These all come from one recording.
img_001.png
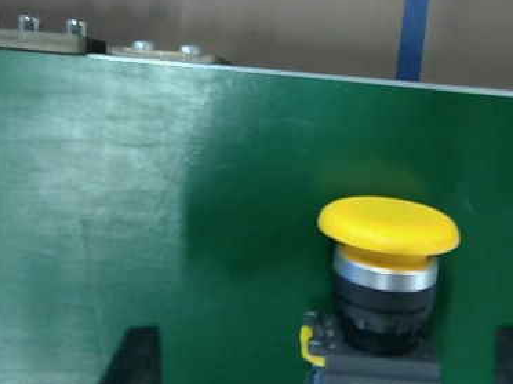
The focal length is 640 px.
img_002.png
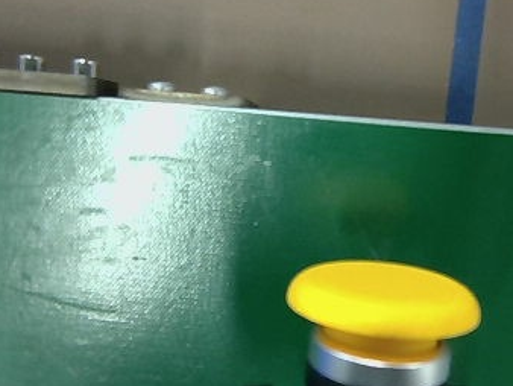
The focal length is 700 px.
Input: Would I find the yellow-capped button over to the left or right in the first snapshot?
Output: Right.
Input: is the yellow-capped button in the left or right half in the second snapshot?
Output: Right.
